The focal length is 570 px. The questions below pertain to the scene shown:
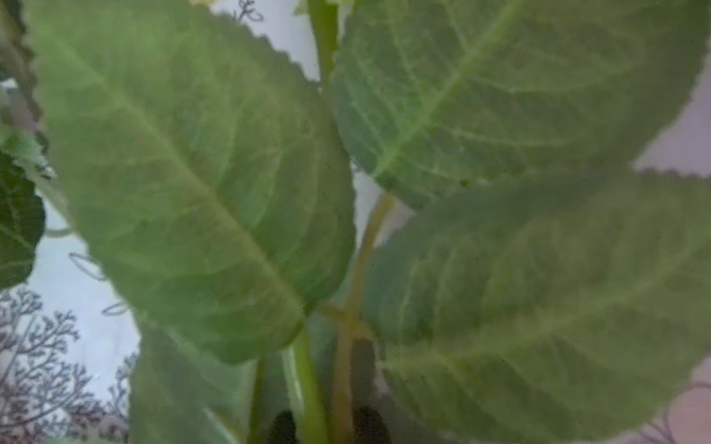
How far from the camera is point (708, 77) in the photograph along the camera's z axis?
9.0 cm

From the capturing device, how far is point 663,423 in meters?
0.097

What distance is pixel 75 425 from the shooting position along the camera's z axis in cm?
11.7

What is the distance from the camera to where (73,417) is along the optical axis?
0.117m

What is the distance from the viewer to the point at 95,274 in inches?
4.46

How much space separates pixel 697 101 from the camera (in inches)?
3.57
